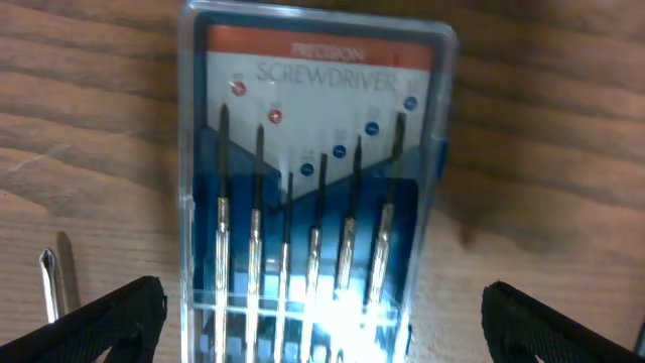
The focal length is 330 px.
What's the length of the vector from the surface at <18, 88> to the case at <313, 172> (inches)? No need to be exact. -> Best guess: 4 in.
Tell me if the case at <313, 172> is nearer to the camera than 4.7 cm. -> nope
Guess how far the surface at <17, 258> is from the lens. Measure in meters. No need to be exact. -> 0.12 m from the camera.
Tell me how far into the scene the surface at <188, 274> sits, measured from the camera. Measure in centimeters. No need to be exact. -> Approximately 10 cm.
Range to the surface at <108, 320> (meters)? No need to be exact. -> I'd say 0.07 m.
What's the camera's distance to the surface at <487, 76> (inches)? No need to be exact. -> The camera is 4 in from the surface at <487, 76>.
